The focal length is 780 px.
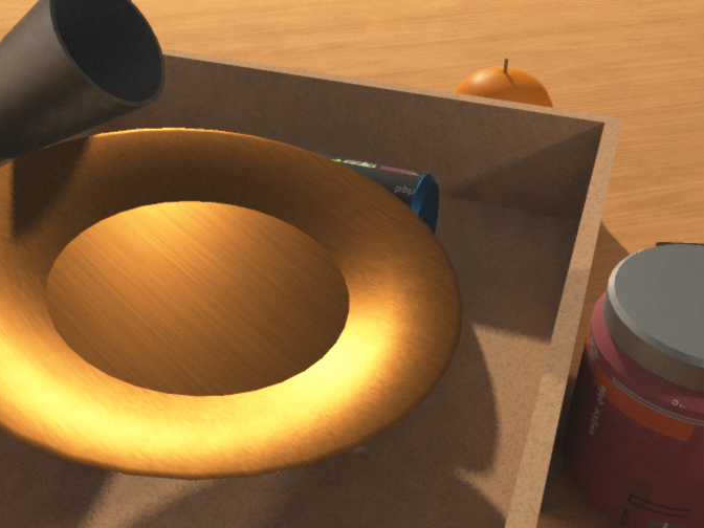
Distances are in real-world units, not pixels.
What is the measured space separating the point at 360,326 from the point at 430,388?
5.3 cm

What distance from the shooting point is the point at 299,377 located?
32.2 cm

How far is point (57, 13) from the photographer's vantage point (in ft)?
1.555

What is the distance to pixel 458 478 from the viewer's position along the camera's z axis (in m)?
0.349

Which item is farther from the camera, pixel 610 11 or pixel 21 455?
pixel 610 11

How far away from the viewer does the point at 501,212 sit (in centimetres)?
52.0

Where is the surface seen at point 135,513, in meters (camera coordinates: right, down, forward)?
(-0.093, 0.107, 0.336)

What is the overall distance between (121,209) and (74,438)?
0.154m

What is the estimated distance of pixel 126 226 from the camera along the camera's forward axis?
0.383 m

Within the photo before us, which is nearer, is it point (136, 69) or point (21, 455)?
point (21, 455)

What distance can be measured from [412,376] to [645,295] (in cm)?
9.6

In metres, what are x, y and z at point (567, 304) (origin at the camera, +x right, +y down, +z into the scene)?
(0.092, 0.017, 0.333)

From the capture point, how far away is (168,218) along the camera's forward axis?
0.394 metres

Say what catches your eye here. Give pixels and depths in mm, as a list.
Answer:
- jar (685, 387): 277 mm
- plate (183, 304): 346 mm
- cup (48, 84): 436 mm

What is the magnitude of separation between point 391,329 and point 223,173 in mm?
140

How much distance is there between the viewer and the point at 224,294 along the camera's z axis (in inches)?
14.00

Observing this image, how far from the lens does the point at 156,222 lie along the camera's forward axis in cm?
38.9

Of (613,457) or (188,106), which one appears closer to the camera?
(613,457)
